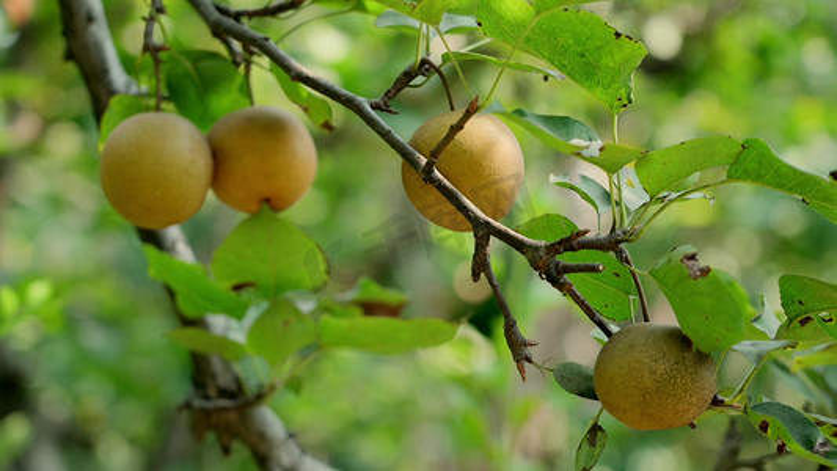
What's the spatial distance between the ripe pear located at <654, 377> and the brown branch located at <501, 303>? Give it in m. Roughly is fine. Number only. 0.10
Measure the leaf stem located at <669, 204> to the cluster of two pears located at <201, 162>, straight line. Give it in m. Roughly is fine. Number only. 0.35
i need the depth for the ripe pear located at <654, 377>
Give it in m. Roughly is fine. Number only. 0.74
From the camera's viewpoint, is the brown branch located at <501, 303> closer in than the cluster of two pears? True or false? true
